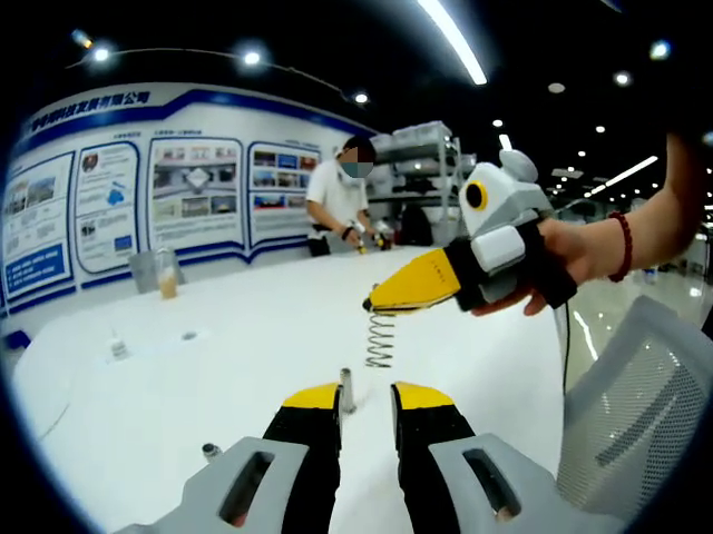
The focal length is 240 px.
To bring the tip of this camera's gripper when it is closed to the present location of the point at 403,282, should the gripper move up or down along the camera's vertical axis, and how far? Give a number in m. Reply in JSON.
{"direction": "up", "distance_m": 0.053}

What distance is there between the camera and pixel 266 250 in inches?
91.40

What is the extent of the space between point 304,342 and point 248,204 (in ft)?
6.927

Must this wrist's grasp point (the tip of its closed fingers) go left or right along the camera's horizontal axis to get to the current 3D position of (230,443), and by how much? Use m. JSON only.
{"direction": "left", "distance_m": 0.139}

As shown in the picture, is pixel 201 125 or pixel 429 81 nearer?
pixel 201 125

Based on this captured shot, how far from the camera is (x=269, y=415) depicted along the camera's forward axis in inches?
8.58

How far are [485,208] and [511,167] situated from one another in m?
0.048

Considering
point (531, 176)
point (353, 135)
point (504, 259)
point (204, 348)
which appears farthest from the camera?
point (353, 135)

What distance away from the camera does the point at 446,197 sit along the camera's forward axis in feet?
6.809

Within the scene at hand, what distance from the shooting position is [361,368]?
0.318 m

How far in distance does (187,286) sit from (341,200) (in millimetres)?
1085

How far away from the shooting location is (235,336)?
0.403 m

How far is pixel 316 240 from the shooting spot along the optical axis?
5.264ft

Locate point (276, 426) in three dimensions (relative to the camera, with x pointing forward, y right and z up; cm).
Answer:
(6.6, -3.0, -5.4)

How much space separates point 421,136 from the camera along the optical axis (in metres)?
2.147

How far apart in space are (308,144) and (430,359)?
2813mm

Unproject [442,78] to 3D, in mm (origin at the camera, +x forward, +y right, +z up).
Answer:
(2199, 1064, 2568)

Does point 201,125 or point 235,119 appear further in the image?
point 235,119

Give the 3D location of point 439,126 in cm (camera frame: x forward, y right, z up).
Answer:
(199.5, 79.1, 150.0)

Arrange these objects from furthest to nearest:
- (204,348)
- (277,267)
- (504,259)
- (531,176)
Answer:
(277,267) → (204,348) → (531,176) → (504,259)

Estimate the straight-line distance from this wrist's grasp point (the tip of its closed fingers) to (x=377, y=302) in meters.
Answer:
0.044

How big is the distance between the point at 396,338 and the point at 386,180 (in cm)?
261.2

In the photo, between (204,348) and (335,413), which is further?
(204,348)

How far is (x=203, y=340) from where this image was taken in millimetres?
373

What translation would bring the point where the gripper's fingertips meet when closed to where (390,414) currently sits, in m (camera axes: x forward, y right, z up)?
(0.110, 0.028, -0.098)

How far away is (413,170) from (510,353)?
12.276 feet

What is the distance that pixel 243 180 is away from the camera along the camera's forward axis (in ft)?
6.472
